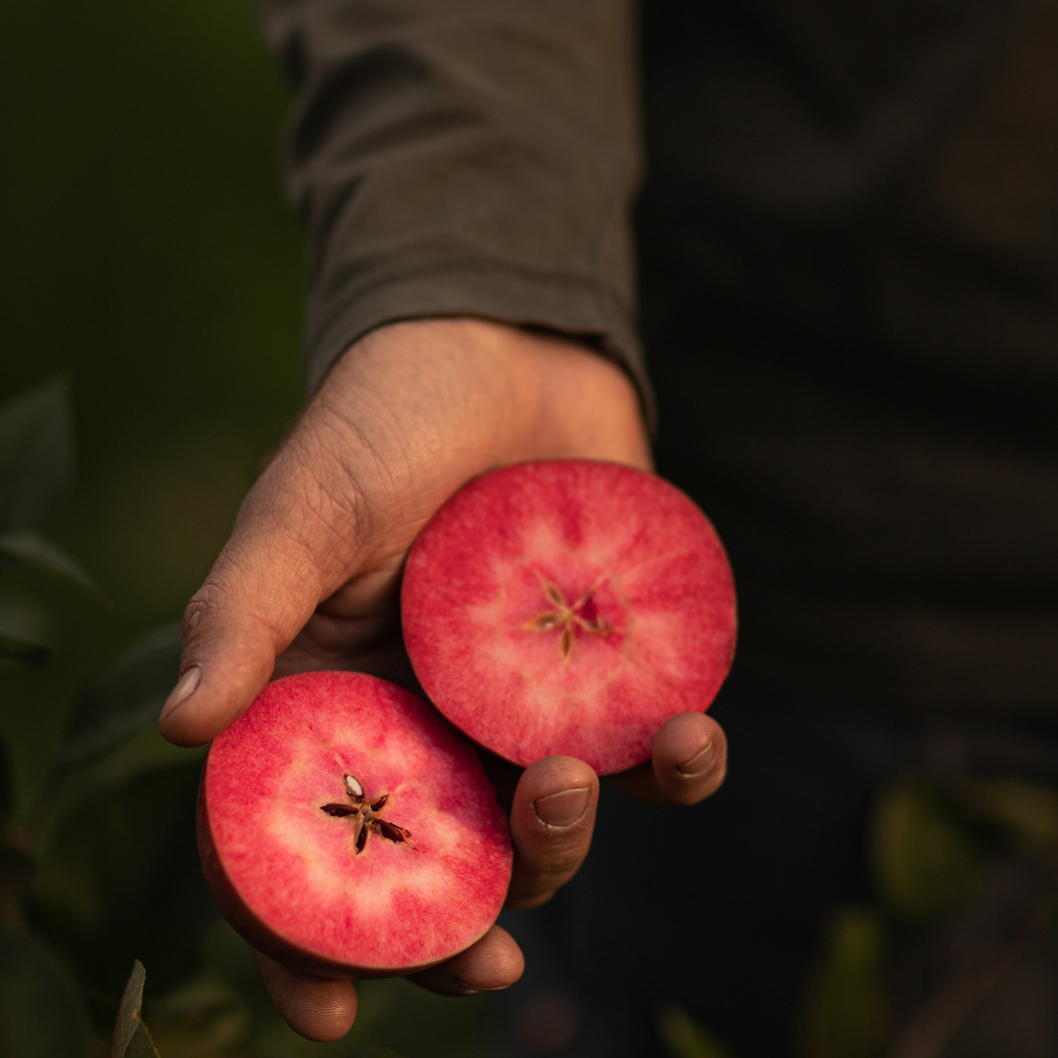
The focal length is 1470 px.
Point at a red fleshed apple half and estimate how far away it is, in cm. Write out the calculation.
Pixel: (569, 609)
Endpoints: (401, 606), (735, 612)
Size in pixels = √((735 - 401)² + (612 - 606)²) = 334 px
Actual size ≈ 7.4 cm
Depth = focal length × actual size / size in pixels = 1470 × 7.4 / 334 = 32.6 cm
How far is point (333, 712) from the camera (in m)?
0.294
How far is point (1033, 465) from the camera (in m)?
0.436
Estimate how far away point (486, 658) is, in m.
0.316
